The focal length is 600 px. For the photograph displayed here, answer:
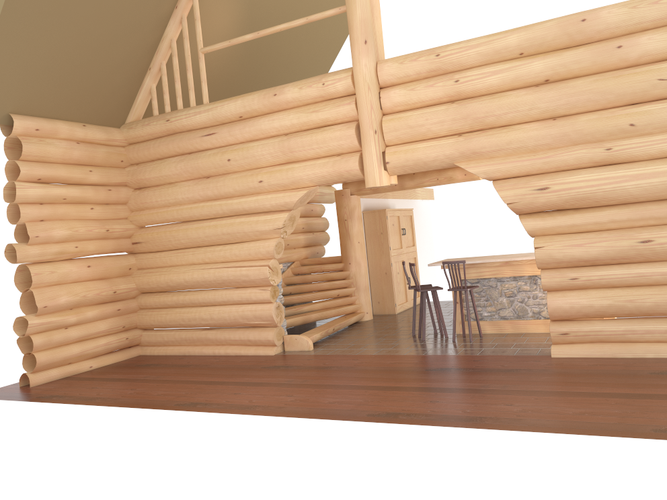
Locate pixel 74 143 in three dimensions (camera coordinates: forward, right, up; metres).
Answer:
(10.47, -4.55, 1.88)

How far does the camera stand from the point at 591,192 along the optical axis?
769 centimetres

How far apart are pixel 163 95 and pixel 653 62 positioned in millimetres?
8622

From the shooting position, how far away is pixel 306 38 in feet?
47.4

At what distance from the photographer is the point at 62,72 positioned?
977 cm

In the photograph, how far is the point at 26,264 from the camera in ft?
31.8

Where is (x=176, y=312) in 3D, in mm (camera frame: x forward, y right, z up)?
(11117, -2931, -1161)

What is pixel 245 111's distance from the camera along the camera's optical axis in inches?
401

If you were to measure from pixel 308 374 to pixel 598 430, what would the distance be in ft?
13.7

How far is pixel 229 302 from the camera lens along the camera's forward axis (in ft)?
34.6

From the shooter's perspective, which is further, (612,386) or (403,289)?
(403,289)

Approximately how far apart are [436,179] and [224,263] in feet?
15.2

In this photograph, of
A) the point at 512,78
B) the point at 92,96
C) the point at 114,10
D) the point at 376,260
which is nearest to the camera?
the point at 512,78

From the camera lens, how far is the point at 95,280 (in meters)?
10.8

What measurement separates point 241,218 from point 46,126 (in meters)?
3.56

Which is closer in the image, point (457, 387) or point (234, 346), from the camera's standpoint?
point (457, 387)

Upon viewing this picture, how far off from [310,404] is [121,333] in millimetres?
5709

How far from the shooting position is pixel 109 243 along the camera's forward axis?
11.1 meters

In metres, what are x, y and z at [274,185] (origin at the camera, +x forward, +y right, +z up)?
(9.95, -0.98, 1.08)

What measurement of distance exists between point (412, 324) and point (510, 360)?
303 cm

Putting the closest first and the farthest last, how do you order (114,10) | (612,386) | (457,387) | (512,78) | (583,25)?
(612,386), (457,387), (583,25), (512,78), (114,10)

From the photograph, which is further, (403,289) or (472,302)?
(403,289)

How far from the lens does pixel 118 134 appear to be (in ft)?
37.2
